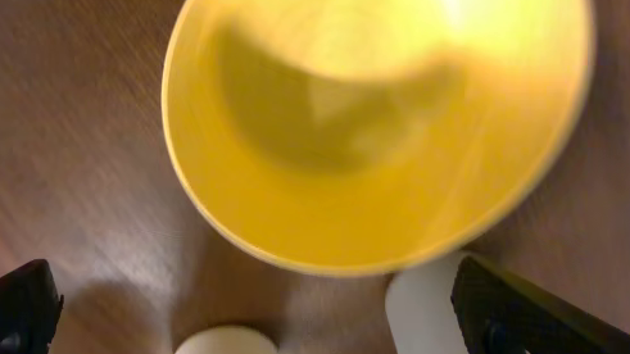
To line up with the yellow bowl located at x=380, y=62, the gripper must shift right.
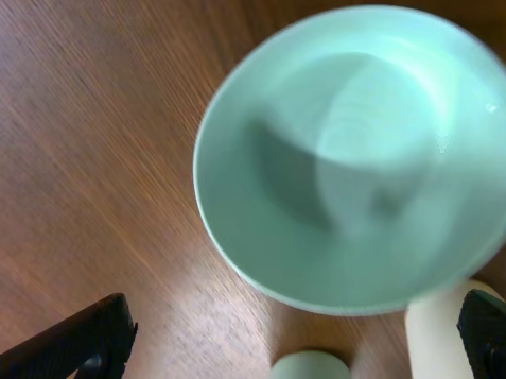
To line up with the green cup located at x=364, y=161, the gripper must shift right.
